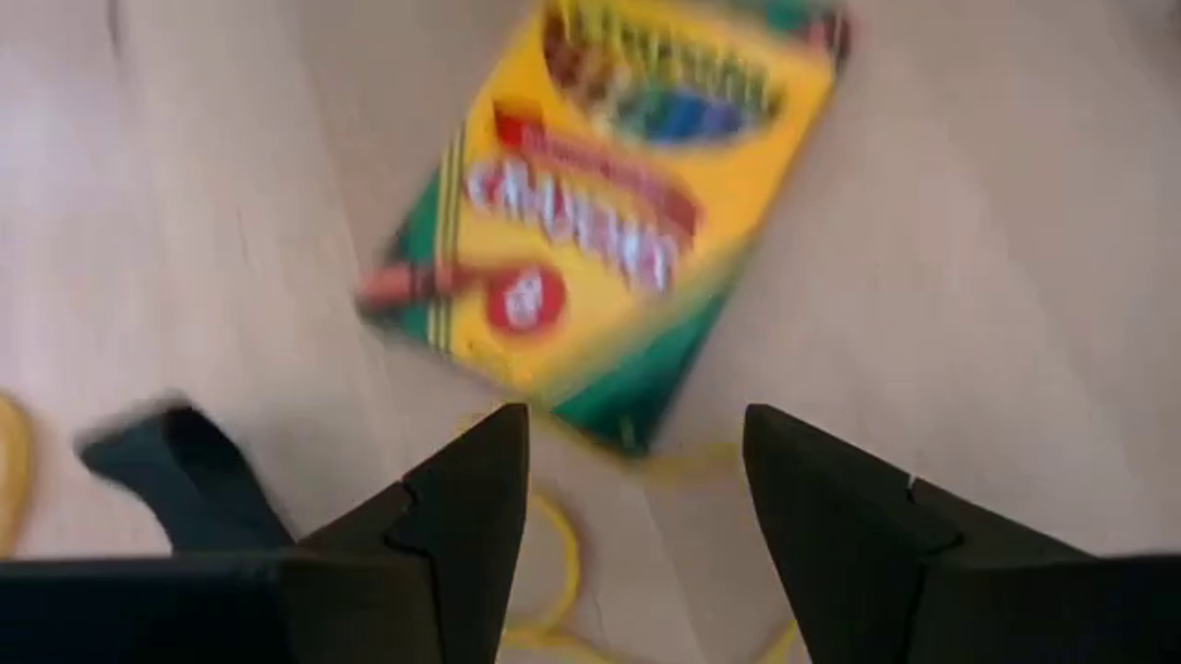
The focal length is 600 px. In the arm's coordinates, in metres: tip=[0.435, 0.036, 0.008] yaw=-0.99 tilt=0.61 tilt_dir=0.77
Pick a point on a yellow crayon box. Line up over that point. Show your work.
Yellow crayon box: pixel (556, 273)
Spot straight below the gripper: (648, 436)
Offset right in the picture ≈ -0.019 m
Offset up in the picture ≈ 0.034 m
Picture right, in the arm's axes = (cos(yaw), sin(yaw)) = (cos(-0.99), sin(-0.99)) = (0.549, -0.836)
Picture up, in the arm's axes = (-sin(yaw), cos(yaw)) = (0.836, 0.549)
Move = offset right × picture right + offset up × picture up = -0.019 × (0.549, -0.836) + 0.034 × (0.836, 0.549) = (0.018, 0.035) m
New position = tip + move = (0.435, 0.036) + (0.018, 0.035) = (0.453, 0.071) m
Distance to move = √(0.018² + 0.035²) = 0.039 m
Lined up already (within 0.02 m)? 0.039 ≥ 0.02, so no
